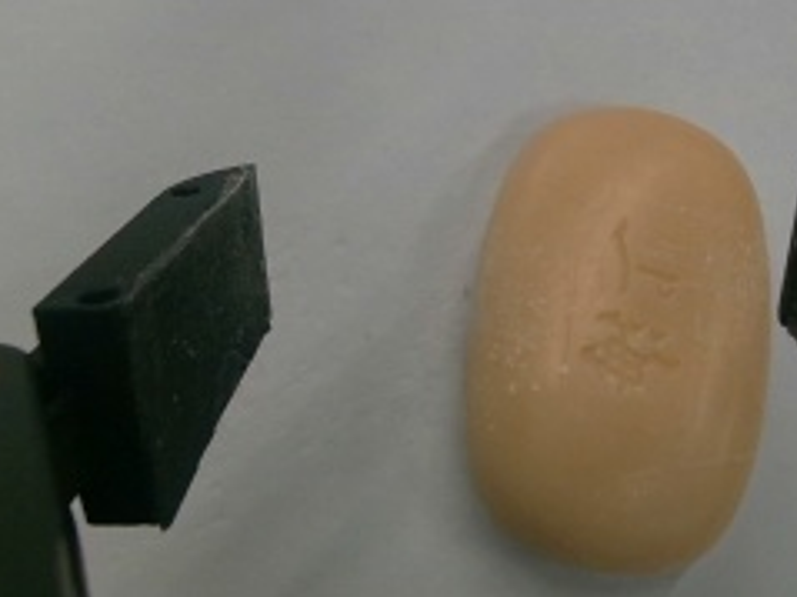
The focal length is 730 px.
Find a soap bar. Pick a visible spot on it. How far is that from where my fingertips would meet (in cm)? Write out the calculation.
Where the fingertips would meet: at (512, 199), depth ~ 10.8 cm
Soap bar: at (618, 325), depth ~ 13.3 cm
Forward = object depth - fingertip depth = 13.3 - 10.8 = 2.5 cm
Right of the fingertips ~ 2.1 cm
Down from the fingertips ~ 2.2 cm
Total distance = sqrt(forward**2 + right**2 + down**2) = sqrt(2.5**2 + 2.1**2 + 2.2**2) = 3.9 cm
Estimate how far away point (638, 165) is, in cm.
14.5
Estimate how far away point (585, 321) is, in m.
0.133
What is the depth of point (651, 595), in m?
0.142
